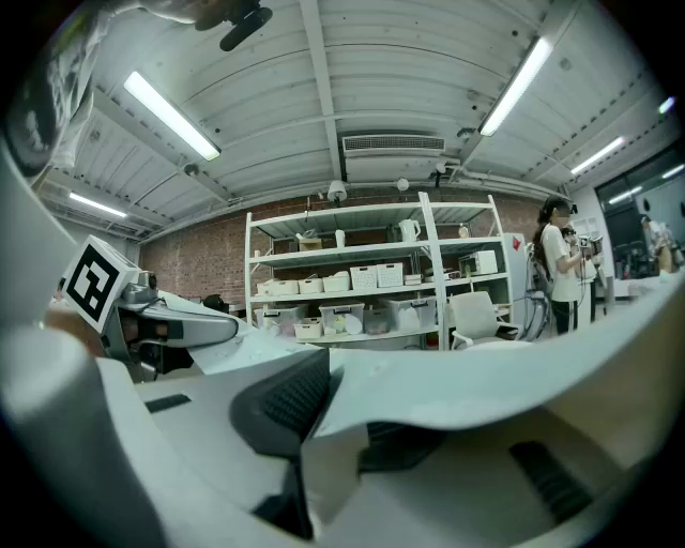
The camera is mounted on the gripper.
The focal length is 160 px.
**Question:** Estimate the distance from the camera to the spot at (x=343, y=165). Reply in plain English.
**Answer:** The spot at (x=343, y=165) lies at roughly 2.04 m from the camera.

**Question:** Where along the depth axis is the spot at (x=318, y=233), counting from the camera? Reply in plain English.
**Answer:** The range from the camera to the spot at (x=318, y=233) is 2.17 m.

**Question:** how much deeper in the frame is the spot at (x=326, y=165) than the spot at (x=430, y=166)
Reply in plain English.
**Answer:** The depth of the spot at (x=326, y=165) exceeds that of the spot at (x=430, y=166) by 0.35 m.

